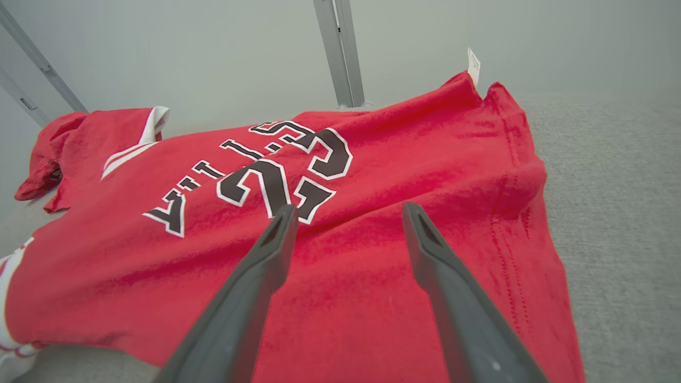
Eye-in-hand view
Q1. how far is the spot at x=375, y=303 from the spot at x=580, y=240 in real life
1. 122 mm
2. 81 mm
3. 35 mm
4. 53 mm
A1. 1

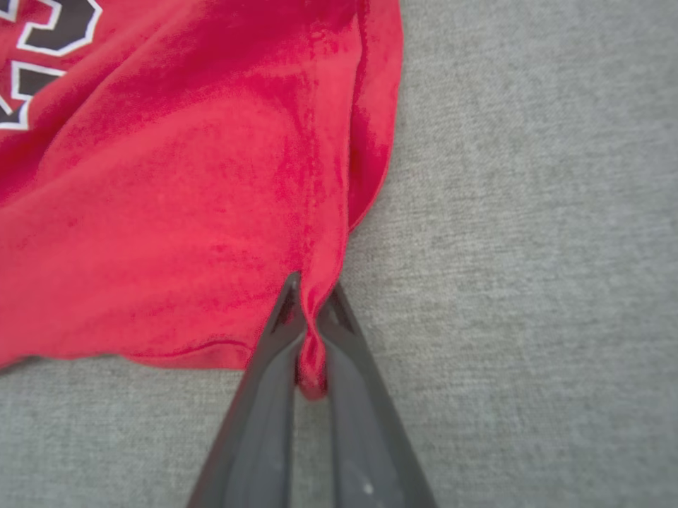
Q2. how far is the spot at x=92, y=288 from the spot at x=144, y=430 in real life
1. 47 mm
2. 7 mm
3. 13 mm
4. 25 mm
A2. 1

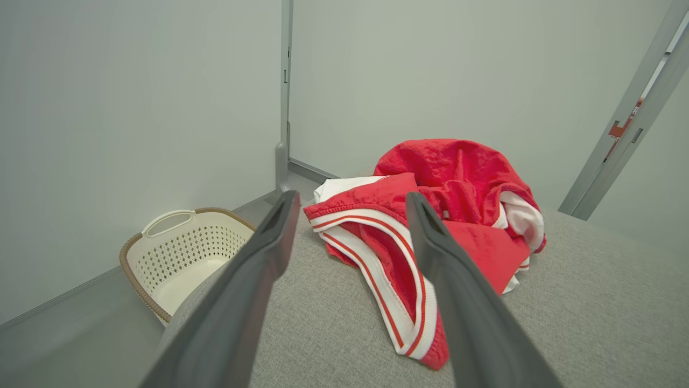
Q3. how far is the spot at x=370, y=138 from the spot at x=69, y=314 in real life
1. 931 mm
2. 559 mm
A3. 1

